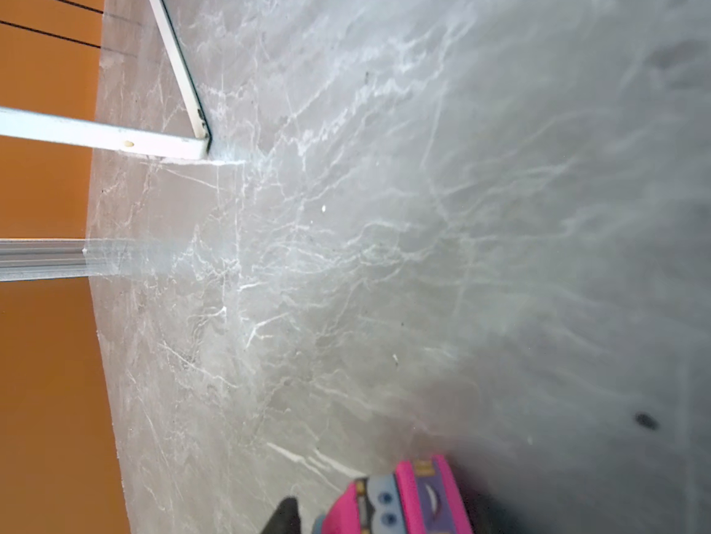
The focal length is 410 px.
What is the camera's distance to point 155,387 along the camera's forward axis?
13.33 inches

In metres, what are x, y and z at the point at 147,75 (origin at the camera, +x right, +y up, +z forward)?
(-0.142, 0.123, 0.303)

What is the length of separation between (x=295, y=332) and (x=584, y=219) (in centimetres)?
11.0

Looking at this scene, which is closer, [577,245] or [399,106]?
[577,245]

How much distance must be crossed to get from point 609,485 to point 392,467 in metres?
0.061

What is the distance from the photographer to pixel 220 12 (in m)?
0.197

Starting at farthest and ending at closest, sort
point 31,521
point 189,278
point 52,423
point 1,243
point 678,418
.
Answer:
point 1,243 → point 52,423 → point 31,521 → point 189,278 → point 678,418

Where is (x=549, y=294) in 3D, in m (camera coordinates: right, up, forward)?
(0.038, -0.005, 0.077)

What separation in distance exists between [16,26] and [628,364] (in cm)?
59.1

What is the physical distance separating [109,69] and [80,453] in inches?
17.54

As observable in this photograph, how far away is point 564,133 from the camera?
0.242ft

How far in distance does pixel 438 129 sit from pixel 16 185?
0.676 meters

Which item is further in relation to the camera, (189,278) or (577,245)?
(189,278)

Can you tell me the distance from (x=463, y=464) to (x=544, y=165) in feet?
0.216

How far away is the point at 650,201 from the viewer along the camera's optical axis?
6.3cm

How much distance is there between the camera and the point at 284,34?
0.153 m

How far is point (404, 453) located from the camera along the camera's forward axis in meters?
0.111

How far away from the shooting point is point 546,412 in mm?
78

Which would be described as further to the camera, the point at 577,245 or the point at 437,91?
the point at 437,91

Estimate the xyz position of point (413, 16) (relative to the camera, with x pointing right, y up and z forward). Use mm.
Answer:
(14, 57, 102)

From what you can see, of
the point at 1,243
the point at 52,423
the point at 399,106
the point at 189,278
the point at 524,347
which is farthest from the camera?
the point at 1,243

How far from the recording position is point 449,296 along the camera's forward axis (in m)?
0.097

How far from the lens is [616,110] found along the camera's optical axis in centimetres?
6.7
